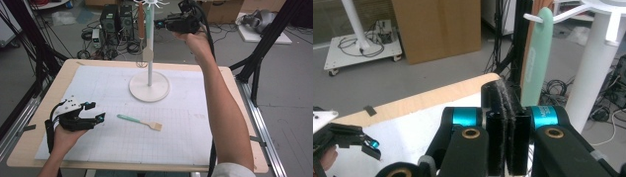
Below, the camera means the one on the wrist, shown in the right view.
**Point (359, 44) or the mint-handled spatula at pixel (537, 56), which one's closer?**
The mint-handled spatula at pixel (537, 56).

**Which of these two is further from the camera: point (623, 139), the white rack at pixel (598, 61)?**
Point (623, 139).

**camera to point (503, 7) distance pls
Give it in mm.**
~1370 mm.

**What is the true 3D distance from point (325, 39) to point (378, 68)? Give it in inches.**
~35.4 in.

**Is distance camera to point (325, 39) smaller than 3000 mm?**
Yes.

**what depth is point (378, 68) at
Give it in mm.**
~1973 mm.

